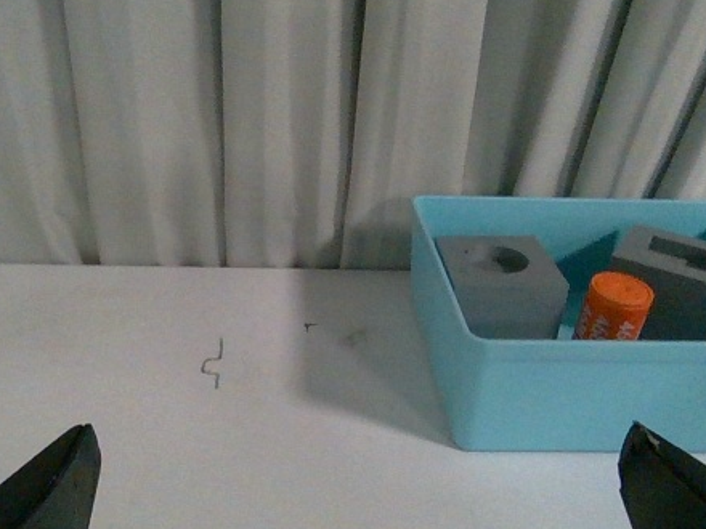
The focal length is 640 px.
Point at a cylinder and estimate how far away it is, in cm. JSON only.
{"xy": [613, 306], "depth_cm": 47.0}
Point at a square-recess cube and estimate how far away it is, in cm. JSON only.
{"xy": [674, 279], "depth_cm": 51.4}
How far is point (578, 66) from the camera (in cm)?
55.8
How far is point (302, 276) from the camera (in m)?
0.664
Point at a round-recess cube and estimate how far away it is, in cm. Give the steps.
Position in the image: (501, 284)
Edges: (453, 287), (567, 287)
Size in the image = 567 − 453 = 114 px
True size ≈ 8.8 cm
Depth = focal length × true size / size in the image = 640 × 8.8 / 114 = 49.4 cm
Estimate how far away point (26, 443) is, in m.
0.463
